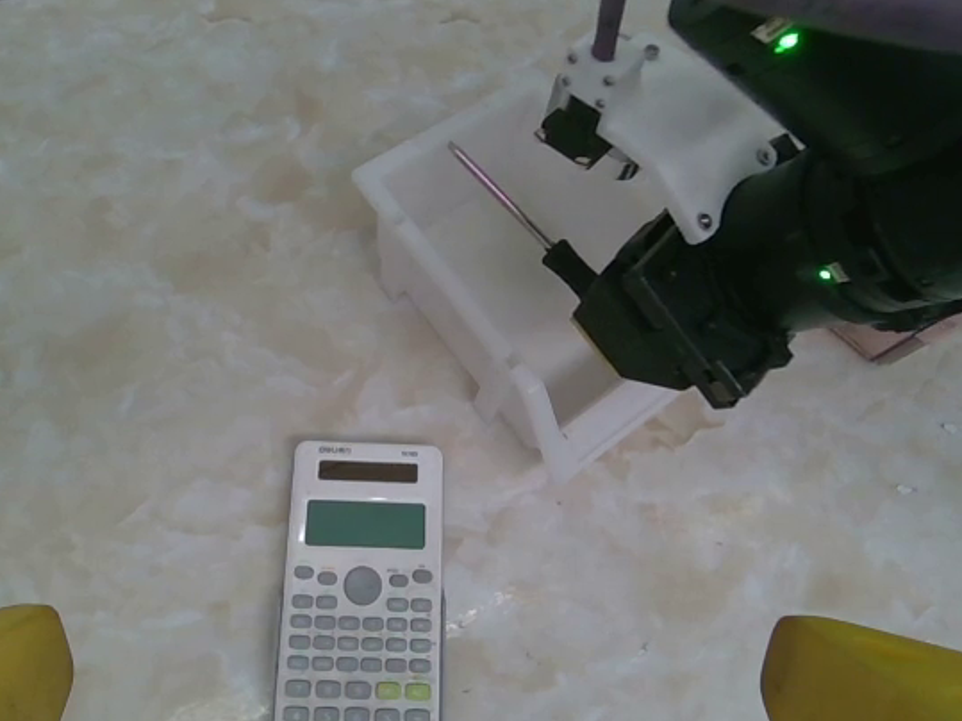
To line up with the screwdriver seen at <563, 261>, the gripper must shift right.
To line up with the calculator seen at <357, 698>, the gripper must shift left.
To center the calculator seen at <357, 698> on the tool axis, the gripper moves 1 inch to the left and 8 inches down.
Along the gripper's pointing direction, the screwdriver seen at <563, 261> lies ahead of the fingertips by 9 inches.
